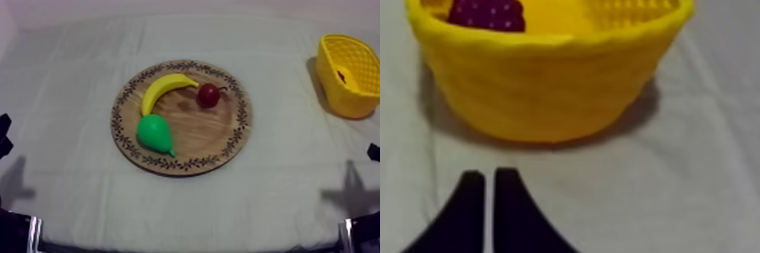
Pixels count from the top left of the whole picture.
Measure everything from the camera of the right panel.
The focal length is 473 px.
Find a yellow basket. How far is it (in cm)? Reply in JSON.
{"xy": [553, 79], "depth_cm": 26.0}
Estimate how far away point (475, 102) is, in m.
0.288
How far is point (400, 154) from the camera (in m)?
0.315
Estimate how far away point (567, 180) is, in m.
0.305
